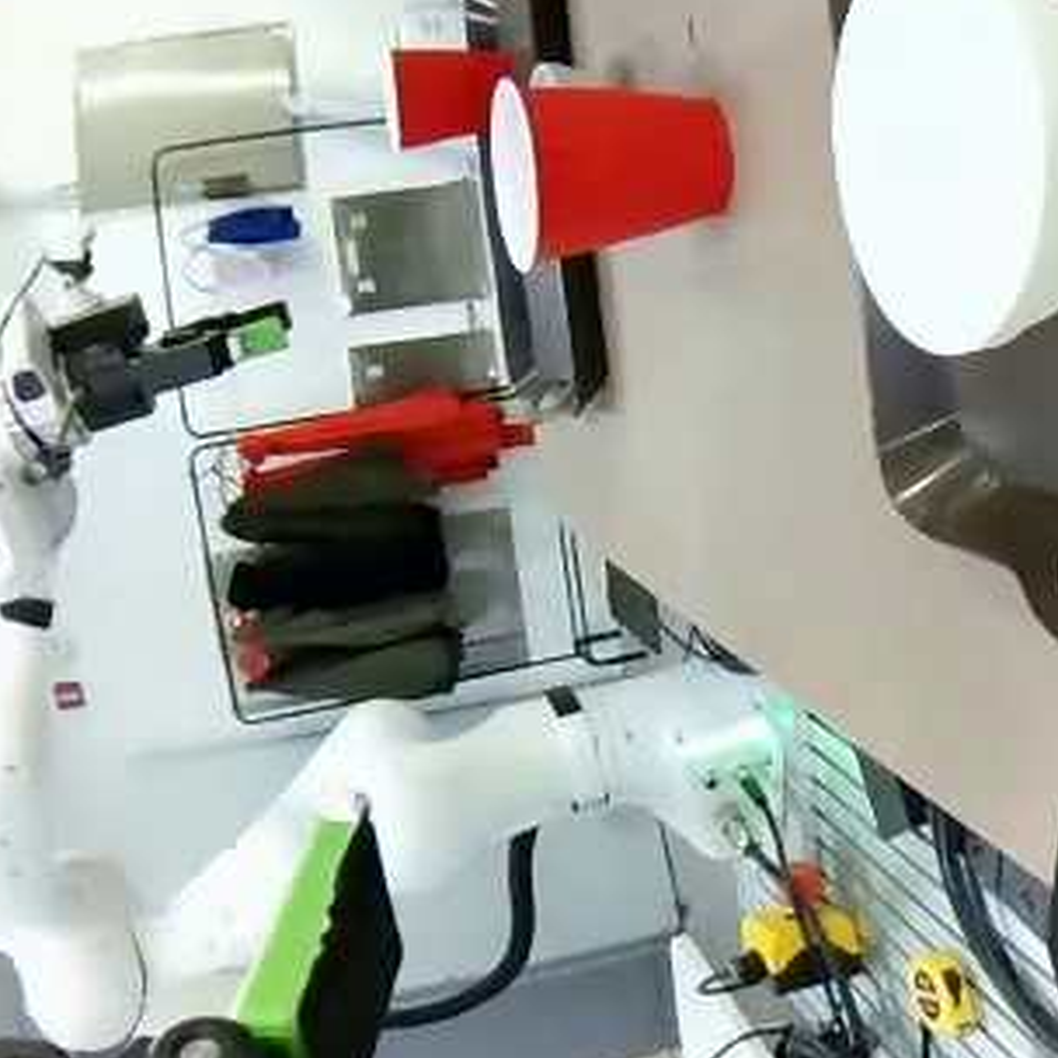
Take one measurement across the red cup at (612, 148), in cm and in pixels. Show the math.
Physical size ≈ 7.8 cm
Opposite edges: (612, 88), (612, 245)
Size in the image = 245 - 88 = 157 px
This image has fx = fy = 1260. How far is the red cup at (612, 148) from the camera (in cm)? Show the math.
Distance = focal length × physical size / size in the image = 1260 × 7.8 / 157 = 62.6 cm
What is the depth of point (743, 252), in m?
0.626
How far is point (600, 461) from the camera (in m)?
1.004
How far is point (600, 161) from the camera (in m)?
0.585
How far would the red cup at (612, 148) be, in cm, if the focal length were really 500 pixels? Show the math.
Distance = focal length × physical size / size in the image = 500 × 7.8 / 157 = 24.8 cm
